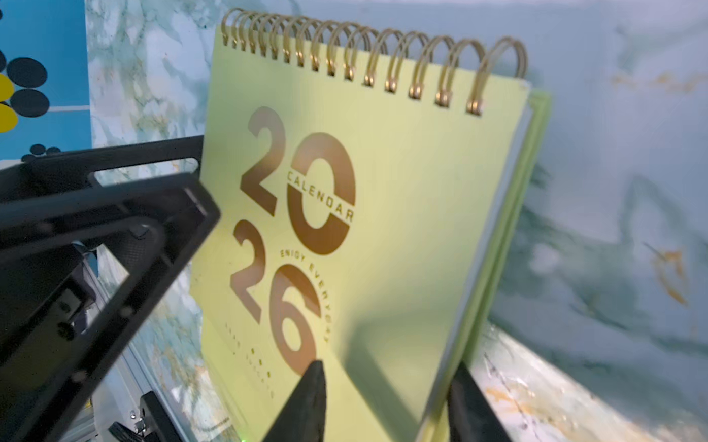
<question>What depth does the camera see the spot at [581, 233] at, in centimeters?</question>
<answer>Approximately 9.0 centimeters.</answer>
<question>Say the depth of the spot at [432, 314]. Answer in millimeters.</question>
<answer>Estimated at 91 millimeters.</answer>
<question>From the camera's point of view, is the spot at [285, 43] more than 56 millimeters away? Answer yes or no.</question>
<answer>Yes</answer>
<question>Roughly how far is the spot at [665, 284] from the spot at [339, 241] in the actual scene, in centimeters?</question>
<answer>I'd say 8.8 centimeters.</answer>
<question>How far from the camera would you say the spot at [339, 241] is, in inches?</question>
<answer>About 4.5 inches from the camera.</answer>
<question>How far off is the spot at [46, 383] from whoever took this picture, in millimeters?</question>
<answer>90 millimeters.</answer>
